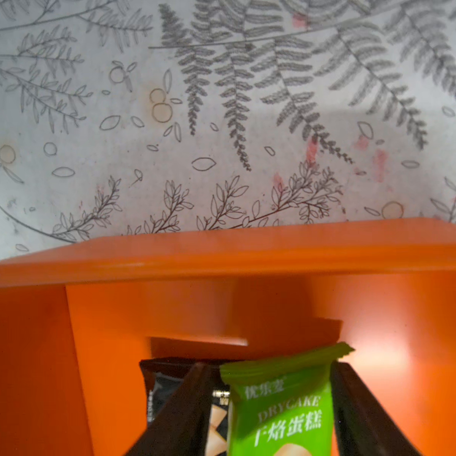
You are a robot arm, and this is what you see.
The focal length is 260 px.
### If the green cookie packet near (282, 411) were spun around to face directly toward the black cookie packet near (157, 390), which side of the picture would it be facing, left or right?
Left.

### Which of the green cookie packet near (282, 411) or the black cookie packet near (157, 390) does not have the other one to its right, from the camera's view?
The green cookie packet.

